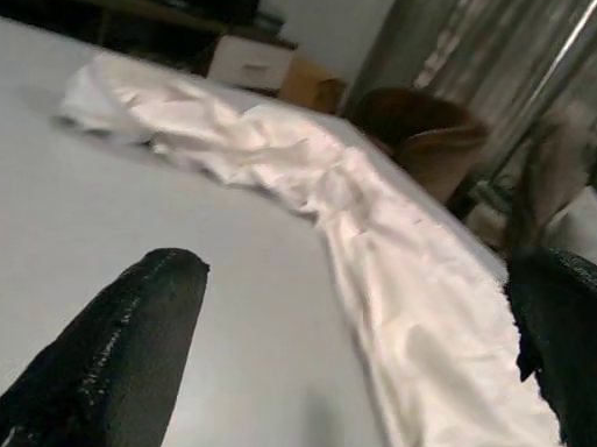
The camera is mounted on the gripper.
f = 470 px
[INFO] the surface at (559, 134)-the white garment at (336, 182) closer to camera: the white garment at (336, 182)
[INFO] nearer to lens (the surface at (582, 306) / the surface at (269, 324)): the surface at (582, 306)
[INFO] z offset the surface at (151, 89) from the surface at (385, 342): 15.0 centimeters
